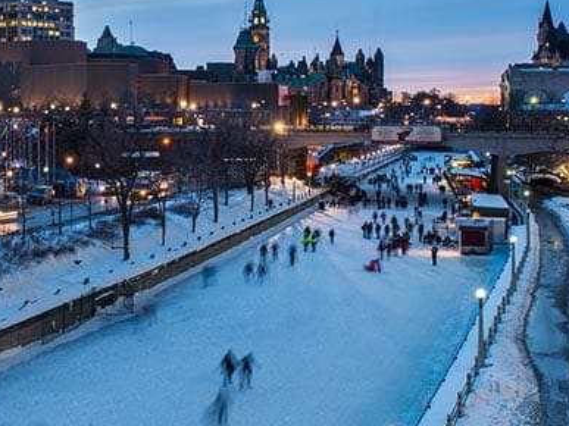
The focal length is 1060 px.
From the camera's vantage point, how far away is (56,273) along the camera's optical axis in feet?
123

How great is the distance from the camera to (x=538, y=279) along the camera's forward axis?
44.7 metres

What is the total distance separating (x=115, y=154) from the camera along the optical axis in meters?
62.4

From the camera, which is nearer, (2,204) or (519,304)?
(519,304)

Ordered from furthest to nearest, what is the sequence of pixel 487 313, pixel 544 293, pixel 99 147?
pixel 99 147
pixel 544 293
pixel 487 313

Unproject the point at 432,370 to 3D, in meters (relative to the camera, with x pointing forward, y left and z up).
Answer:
(28.78, -3.87, -4.17)

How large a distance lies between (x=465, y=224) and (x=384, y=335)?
22.1 meters

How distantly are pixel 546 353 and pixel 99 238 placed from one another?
21047 millimetres

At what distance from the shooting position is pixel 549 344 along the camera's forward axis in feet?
107

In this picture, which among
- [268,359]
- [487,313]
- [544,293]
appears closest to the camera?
[268,359]

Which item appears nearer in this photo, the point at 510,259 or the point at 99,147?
the point at 510,259

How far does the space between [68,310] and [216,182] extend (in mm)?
34885

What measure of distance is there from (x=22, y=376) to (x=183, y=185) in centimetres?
5020

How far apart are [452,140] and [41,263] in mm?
47482

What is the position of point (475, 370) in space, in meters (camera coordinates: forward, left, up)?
(26.74, -4.61, -3.85)

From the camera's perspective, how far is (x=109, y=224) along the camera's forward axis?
165ft

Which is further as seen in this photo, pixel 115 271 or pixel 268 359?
pixel 115 271

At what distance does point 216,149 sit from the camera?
7771cm

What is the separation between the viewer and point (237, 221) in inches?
2422

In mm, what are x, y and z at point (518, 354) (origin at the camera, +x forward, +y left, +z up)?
(30556, -6421, -3929)

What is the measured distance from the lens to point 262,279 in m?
44.1

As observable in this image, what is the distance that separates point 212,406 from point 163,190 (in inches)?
1693

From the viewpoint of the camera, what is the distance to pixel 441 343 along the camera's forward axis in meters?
32.3
